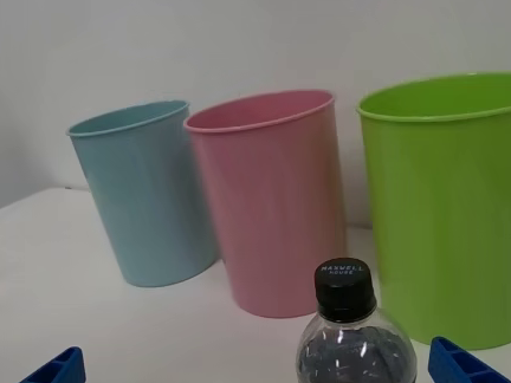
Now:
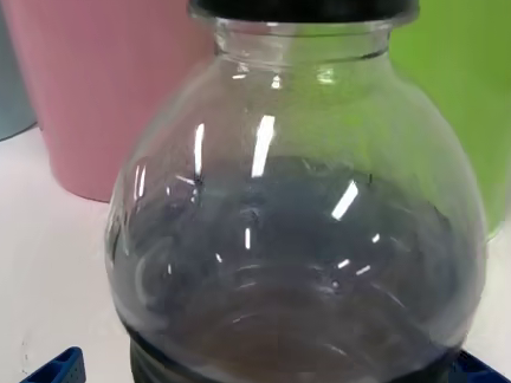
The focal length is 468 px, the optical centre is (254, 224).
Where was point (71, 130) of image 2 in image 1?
[249, 276]
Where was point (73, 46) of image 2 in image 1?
[252, 234]
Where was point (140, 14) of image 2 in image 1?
[287, 216]
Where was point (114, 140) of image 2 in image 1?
[274, 281]
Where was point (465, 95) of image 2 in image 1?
[478, 257]
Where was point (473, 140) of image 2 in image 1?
[491, 280]
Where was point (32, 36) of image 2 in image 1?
[229, 229]
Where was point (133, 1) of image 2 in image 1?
[283, 210]
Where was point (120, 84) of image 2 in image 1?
[277, 252]
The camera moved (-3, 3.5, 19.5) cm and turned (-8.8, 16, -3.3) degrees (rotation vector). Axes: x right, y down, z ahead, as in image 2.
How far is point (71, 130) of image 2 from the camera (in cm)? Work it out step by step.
In image 1: (249, 276)
Lens distortion: small
Corrected for the turn = (249, 276) rotated by (8.8, -16, 3.3) degrees = (114, 200)
Parallax in y = 200 - 130 = 70 px
Pixels from centre = 200 - 224 = -24 px
Depth = (focal length · move down - pixels from centre · move ahead) / parallax = (468 · 3.5 - (-24) · 19.5) / 70 = (1638 - (-468)) / 70 = 2106 / 70 = 30.1 cm
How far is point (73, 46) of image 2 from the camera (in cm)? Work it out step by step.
In image 1: (252, 234)
Lens distortion: small
Corrected for the turn = (252, 234) rotated by (8.8, -16, 3.3) degrees = (118, 156)
Parallax in y = 156 - 46 = 110 px
Pixels from centre = 156 - 224 = -68 px
Depth = (focal length · move down - pixels from centre · move ahead) / parallax = (468 · 3.5 - (-68) · 19.5) / 110 = (1638 - (-1326)) / 110 = 2964 / 110 = 26.9 cm
